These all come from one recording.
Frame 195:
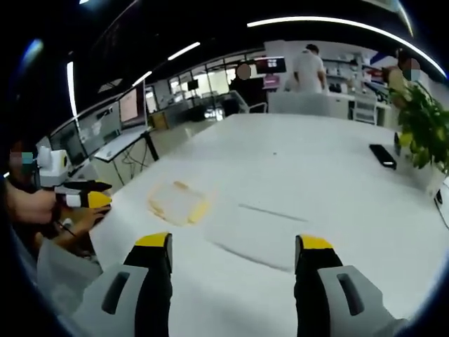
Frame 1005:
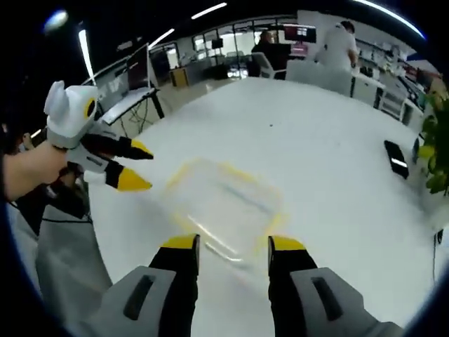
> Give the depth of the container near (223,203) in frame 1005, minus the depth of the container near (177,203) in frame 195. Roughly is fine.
-93 millimeters
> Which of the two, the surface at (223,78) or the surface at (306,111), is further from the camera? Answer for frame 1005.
The surface at (223,78)
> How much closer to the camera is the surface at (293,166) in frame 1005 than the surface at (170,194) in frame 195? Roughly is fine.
97 millimeters
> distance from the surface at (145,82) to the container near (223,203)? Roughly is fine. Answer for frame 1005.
649 millimeters
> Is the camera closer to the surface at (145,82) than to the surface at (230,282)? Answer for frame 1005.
No
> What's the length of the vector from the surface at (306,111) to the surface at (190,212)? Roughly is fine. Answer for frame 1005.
503 millimeters
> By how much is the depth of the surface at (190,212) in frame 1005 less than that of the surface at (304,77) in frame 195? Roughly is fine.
1531 millimeters
